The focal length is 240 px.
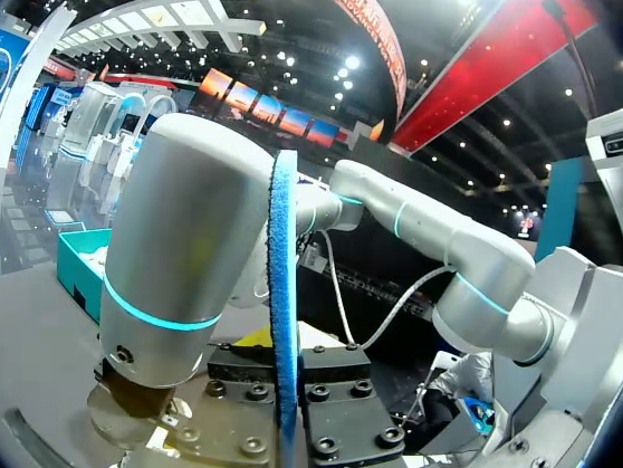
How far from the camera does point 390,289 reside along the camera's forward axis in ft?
8.055

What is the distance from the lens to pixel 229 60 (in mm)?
4907

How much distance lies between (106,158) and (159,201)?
585.5cm

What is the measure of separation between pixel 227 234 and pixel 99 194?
14.646 feet

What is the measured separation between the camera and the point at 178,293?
0.107 metres

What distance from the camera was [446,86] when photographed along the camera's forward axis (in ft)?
9.753

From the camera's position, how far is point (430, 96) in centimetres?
344.0

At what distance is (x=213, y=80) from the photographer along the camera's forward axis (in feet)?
17.384

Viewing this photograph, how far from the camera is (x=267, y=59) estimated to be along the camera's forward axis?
15.674ft

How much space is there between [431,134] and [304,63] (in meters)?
3.284

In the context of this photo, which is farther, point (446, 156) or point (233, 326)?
point (446, 156)

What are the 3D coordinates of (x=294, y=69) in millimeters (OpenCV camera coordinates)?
(-378, -4071, 4834)

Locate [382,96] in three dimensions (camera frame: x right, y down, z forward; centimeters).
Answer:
(160.3, -304.0, 445.2)

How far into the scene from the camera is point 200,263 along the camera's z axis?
0.109 m

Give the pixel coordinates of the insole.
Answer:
(283,340)

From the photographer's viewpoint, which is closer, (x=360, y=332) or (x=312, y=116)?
(x=360, y=332)

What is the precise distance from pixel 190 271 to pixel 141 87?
246.78 inches

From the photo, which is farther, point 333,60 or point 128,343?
point 333,60
